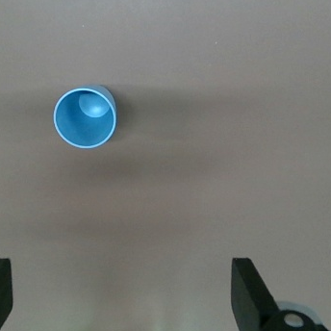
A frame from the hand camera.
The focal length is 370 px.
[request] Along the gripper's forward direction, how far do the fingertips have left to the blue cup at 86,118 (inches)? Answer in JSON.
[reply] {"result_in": 15.9}
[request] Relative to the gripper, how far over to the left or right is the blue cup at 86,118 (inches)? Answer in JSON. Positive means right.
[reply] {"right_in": -3.2}
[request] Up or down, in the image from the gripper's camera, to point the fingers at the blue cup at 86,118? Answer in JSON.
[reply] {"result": "up"}
